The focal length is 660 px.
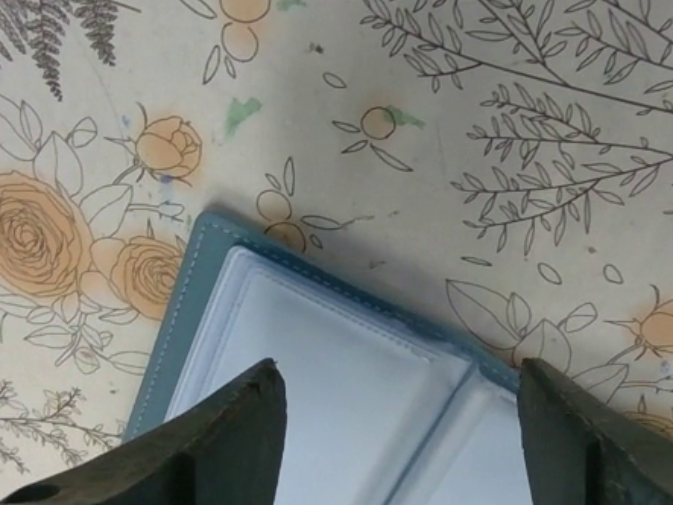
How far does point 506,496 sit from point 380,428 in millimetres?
39

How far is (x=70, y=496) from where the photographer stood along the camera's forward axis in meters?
0.076

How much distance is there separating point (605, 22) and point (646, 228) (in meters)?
0.049

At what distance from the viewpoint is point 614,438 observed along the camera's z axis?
91 millimetres

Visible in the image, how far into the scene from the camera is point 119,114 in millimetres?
183

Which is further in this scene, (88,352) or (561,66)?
(88,352)

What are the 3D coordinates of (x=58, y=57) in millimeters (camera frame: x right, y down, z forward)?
(-72, -51, 182)

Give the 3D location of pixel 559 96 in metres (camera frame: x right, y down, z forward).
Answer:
(0.052, -0.036, 0.149)

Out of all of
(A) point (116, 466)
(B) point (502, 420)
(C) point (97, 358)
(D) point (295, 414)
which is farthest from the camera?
(C) point (97, 358)

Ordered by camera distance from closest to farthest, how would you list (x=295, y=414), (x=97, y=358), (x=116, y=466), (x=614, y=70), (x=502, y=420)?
(x=116, y=466), (x=614, y=70), (x=502, y=420), (x=295, y=414), (x=97, y=358)

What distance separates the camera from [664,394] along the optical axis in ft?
0.541

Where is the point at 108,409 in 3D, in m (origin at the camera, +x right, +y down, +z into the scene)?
(-0.074, 0.052, 0.220)

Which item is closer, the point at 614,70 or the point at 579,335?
the point at 614,70

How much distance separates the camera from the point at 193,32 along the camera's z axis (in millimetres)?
170

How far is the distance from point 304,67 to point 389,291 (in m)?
0.061

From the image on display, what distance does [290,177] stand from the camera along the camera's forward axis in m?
0.175

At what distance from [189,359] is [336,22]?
10.0 cm

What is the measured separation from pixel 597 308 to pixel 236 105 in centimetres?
10.6

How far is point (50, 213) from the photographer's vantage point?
7.86 inches

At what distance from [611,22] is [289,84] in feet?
0.251

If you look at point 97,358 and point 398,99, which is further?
point 97,358

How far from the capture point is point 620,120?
0.147 metres

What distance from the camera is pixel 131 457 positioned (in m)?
0.093
